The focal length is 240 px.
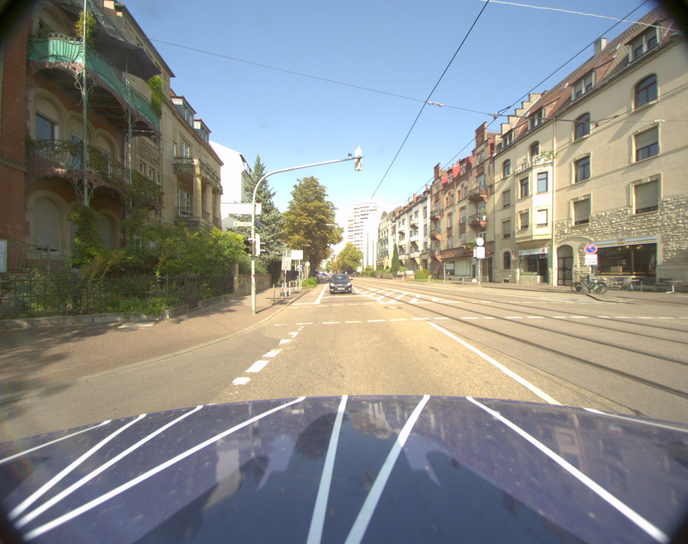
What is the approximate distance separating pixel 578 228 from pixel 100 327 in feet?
97.0

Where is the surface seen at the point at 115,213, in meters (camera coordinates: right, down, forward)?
(-12.24, -3.23, 12.88)

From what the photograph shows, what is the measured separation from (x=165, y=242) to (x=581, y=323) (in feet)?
53.8

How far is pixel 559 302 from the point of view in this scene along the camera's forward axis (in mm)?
13212

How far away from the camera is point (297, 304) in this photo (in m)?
13.3

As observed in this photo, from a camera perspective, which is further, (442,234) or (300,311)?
(442,234)

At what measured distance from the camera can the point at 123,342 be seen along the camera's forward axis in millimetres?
5756

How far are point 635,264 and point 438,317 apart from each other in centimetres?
2426

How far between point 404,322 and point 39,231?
14.4m

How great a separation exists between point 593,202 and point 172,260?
29.2 meters

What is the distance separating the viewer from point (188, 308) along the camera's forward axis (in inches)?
354

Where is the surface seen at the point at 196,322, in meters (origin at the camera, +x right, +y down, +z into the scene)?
(-4.90, 1.58, 7.94)

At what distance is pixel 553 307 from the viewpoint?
11.1m

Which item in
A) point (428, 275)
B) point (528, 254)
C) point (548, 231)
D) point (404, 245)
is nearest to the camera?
point (548, 231)

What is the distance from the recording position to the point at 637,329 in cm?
665

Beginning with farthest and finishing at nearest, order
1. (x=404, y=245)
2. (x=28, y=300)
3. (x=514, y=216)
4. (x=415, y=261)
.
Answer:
1. (x=404, y=245)
2. (x=415, y=261)
3. (x=514, y=216)
4. (x=28, y=300)

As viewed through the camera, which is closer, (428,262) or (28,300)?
(28,300)

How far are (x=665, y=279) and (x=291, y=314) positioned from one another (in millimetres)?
22435

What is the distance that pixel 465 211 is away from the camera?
114 ft

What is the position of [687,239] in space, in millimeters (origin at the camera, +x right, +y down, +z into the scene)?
(19800, -2028, 13989)

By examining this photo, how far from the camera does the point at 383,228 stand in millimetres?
76285

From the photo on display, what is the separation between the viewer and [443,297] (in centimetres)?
1493

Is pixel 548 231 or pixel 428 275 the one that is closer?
pixel 548 231
